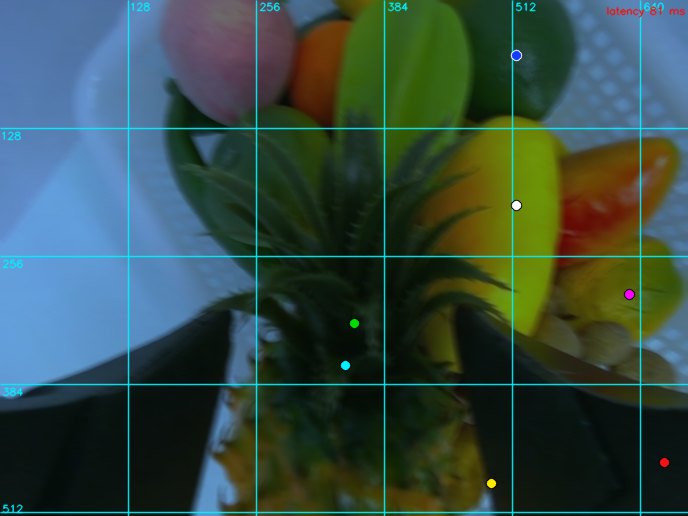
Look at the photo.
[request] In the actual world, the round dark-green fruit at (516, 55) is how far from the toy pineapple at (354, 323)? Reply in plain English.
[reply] Straight-line distance, the round dark-green fruit at (516, 55) to the toy pineapple at (354, 323): 14.2cm.
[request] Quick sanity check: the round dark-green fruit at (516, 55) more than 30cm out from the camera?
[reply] No.
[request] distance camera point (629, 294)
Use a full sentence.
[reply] In camera coordinates, point (629, 294) has a depth of 21.7cm.
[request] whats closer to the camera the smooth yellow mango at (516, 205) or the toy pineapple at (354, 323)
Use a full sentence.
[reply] Between the smooth yellow mango at (516, 205) and the toy pineapple at (354, 323), the one closer to the camera is the toy pineapple.
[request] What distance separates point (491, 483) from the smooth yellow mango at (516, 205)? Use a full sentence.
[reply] distance from point (491, 483) to the smooth yellow mango at (516, 205) is roughly 10.6cm
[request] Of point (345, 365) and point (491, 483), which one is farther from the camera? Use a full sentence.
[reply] Depth comparison of point (491, 483) and point (345, 365): the farther is point (345, 365).
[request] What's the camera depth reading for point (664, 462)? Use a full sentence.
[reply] The z-distance from the camera to point (664, 462) is 5.5cm.
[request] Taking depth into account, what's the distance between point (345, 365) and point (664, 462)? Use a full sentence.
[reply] Measured point to point, point (345, 365) and point (664, 462) are 9.2cm apart.
